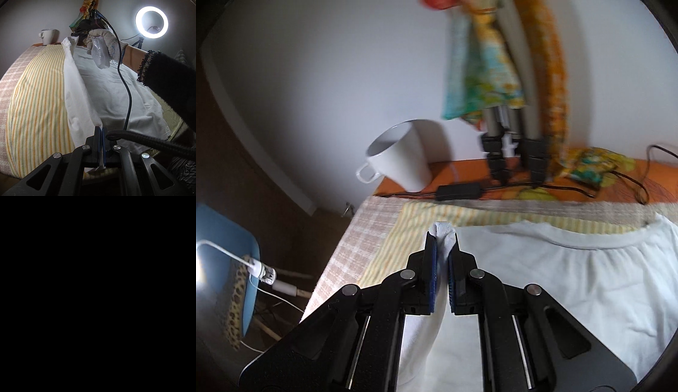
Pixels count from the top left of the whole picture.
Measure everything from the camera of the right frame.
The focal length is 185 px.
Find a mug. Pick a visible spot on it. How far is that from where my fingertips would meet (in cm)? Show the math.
Where the fingertips would meet: pixel (439, 240), depth ≈ 12.9 cm
Mug: pixel (401, 160), depth ≈ 25.4 cm
Ahead = object depth - fingertip depth = 25.4 - 12.9 = 12.5 cm
Right of the fingertips ≈ -5.3 cm
Down from the fingertips ≈ -7.8 cm
Distance = sqrt(ahead^2 + right^2 + down^2) = sqrt(12.5^2 + (-5.3)^2 + (-7.8)^2) = 15.7 cm
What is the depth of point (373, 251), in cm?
25.4
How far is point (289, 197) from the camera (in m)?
1.090
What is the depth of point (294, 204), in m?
1.124
